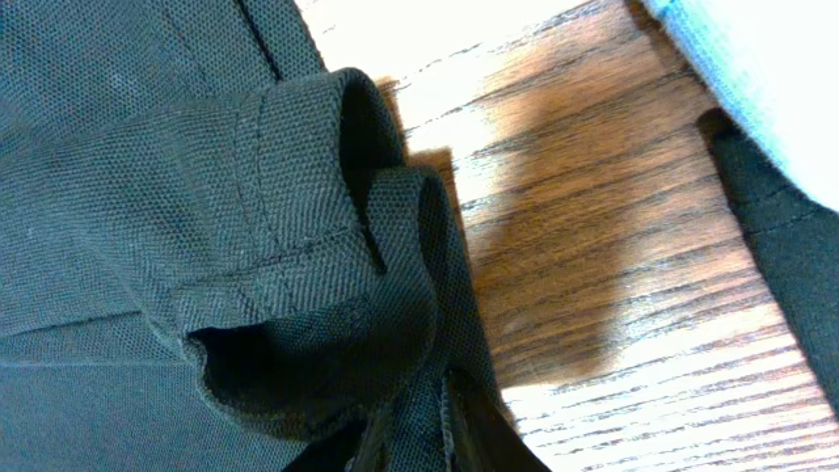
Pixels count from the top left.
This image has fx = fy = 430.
[request] With depth held fixed, what translation aligns the gripper with the black fabric near (791, 228)? Round it. Answer in a sentence.
[reply] Slide 6 cm right and 4 cm up.
[request] How far should you strafe to line up with the light blue garment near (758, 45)? Round it. Tell me briefly.
[reply] Best guess: 5 cm right.
[request] How far is the light blue garment from the tool's pointing line, up or down, in the wrist camera image? Round it. Tell me briefly.
[reply] Should be 7 cm up.
